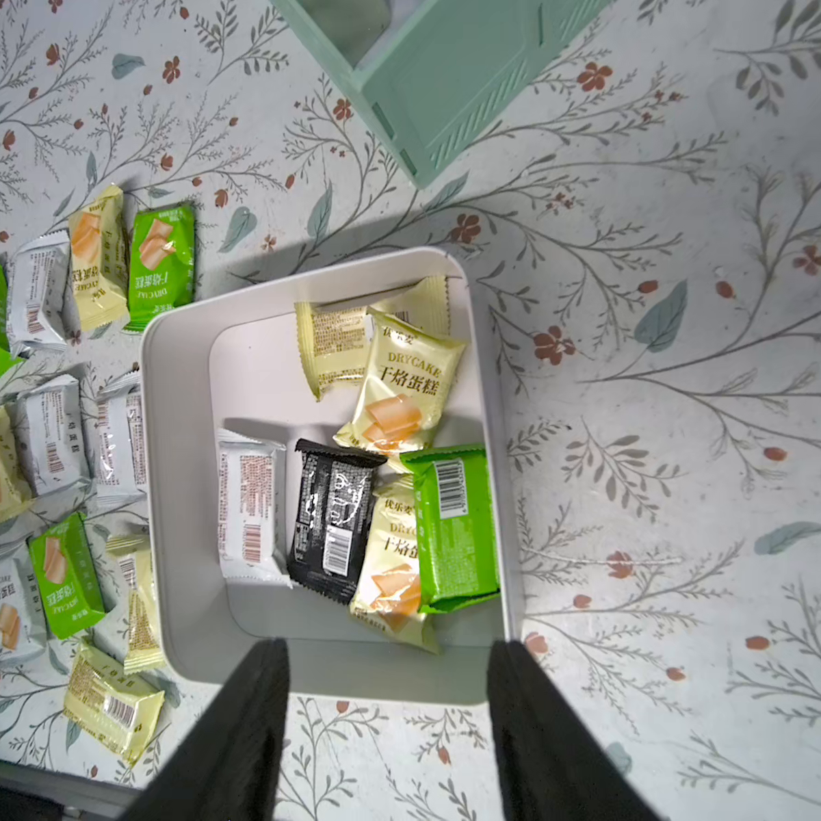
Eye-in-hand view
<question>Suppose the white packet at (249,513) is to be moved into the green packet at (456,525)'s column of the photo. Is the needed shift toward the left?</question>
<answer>no</answer>
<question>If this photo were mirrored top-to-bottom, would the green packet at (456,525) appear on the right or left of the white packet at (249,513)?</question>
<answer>right</answer>
